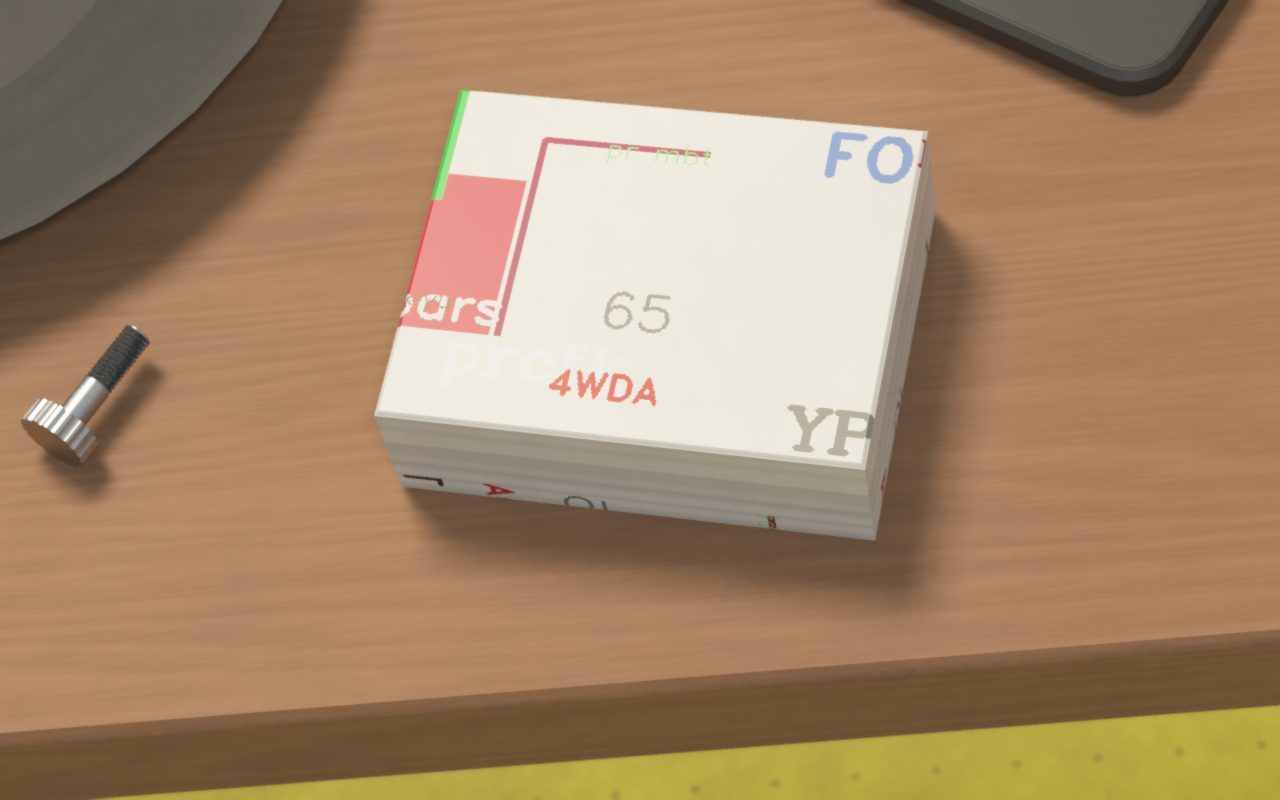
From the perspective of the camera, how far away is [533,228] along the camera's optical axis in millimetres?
650

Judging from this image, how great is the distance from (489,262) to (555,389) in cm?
3.1

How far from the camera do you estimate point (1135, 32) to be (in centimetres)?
67.8

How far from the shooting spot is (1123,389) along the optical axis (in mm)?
649

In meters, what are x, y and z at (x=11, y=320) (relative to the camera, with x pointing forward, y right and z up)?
(0.689, -0.123, 0.016)

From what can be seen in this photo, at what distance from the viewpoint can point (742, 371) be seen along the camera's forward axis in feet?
2.06

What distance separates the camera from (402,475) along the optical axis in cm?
65.3

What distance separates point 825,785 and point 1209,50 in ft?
2.14

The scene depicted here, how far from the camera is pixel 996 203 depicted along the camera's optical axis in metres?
0.67

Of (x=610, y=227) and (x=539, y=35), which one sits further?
(x=539, y=35)

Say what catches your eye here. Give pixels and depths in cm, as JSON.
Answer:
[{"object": "bolt", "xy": [83, 402], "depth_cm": 66.5}]

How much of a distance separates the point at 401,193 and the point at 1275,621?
191 mm

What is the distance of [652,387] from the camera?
0.63 meters

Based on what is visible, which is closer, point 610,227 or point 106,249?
point 610,227

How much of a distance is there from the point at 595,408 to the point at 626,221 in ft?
0.13

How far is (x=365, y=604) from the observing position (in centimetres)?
64.7

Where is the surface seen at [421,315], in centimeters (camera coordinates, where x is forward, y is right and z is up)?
(64.3, -4.0, 1.5)
